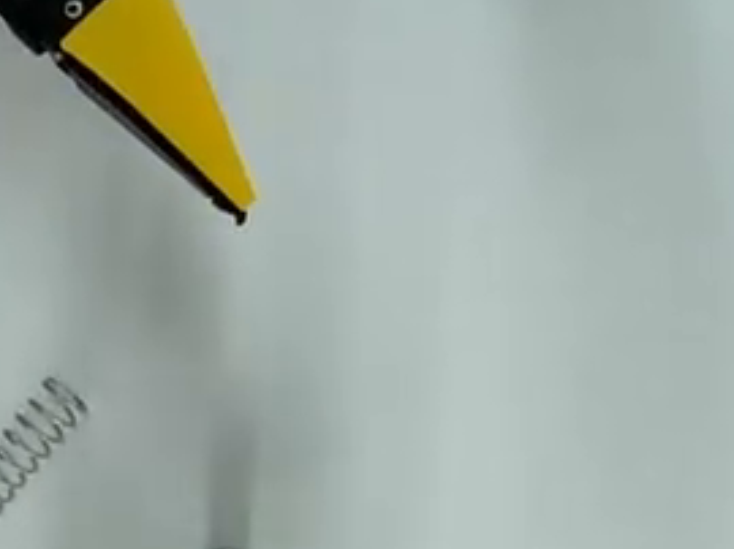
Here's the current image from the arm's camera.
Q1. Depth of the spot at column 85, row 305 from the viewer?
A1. 160mm

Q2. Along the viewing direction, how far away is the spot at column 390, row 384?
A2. 177mm

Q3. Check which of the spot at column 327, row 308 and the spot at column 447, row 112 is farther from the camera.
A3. The spot at column 447, row 112

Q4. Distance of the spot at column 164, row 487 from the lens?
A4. 151mm

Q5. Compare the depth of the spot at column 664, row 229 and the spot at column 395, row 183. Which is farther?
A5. The spot at column 664, row 229

